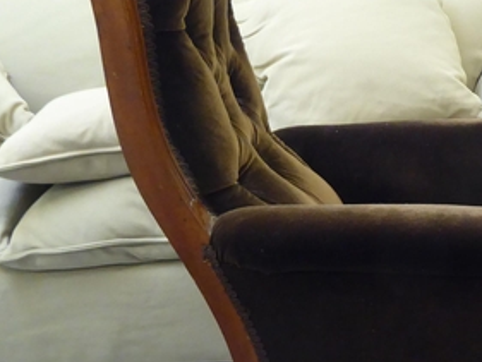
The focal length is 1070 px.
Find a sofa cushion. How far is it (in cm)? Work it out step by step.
Position in the image: (355, 50)
Edge pixels: (244, 40), (460, 60)
Apparent size = sqrt((460 - 244)**2 + (60 - 40)**2) = 217 px
Real size ~ 43.2 cm
Depth = focal length * real size / apparent size = 1070 * 43.2 / 217 = 213.0 cm
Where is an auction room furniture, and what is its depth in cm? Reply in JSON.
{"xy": [393, 256], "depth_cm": 130.8}
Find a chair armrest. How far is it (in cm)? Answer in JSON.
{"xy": [427, 160], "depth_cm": 183.3}
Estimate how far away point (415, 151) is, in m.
1.834
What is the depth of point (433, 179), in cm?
183.7
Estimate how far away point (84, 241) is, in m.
1.933
